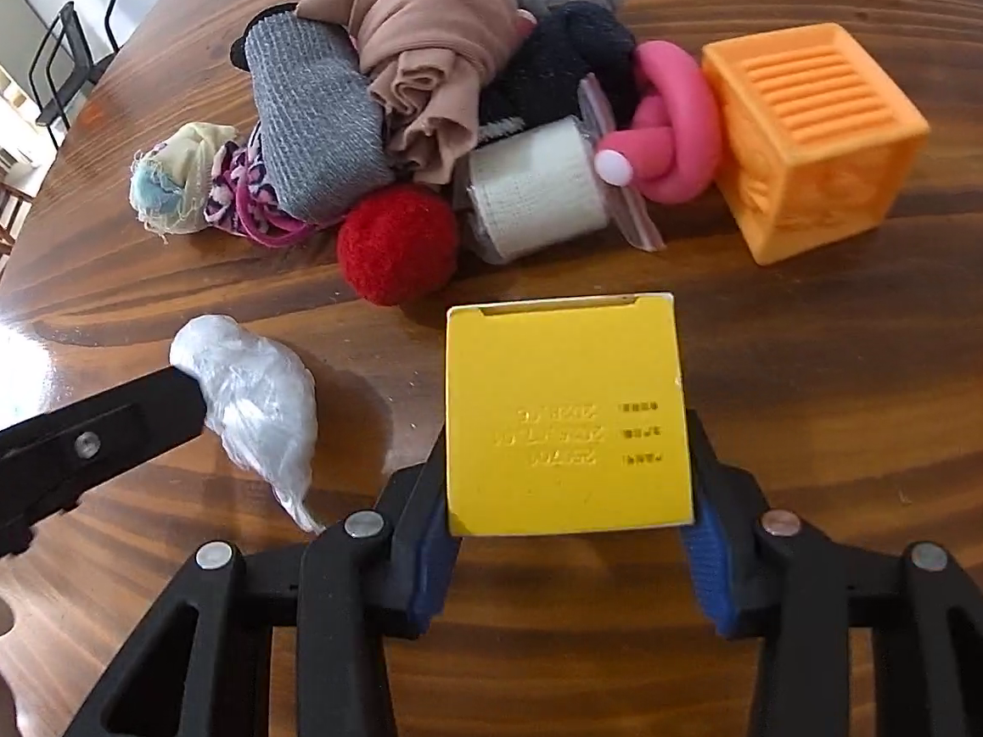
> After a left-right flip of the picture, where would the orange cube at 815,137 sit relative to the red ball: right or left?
left
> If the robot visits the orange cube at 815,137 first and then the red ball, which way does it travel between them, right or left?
left
